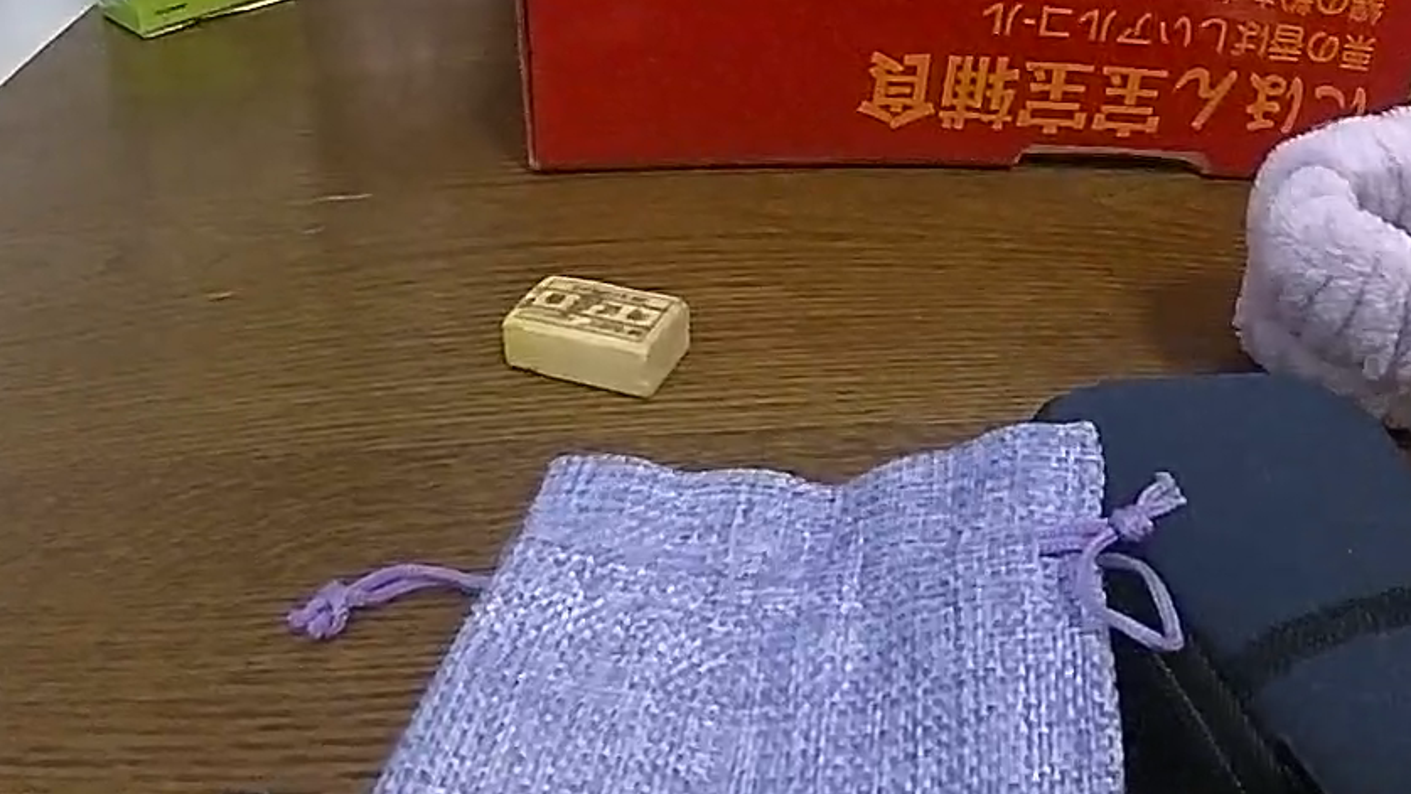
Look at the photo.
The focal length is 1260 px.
Q1. Using top-left origin pixel coordinates, which of the lilac drawstring pouch or the small tan block @ (597,334) has the minimum vertical coordinate?
A1. The small tan block.

Q2. Suppose a cable pulls the small tan block @ (597,334) and the lilac drawstring pouch toward the lens at the same speed. Does the lilac drawstring pouch arrive first?
A2. Yes.

Q3. Suppose you tipped the photo onto its side so its top edge faced right. Which of the lilac drawstring pouch or the small tan block @ (597,334) would sit nearer the right edge?
A3. The small tan block.

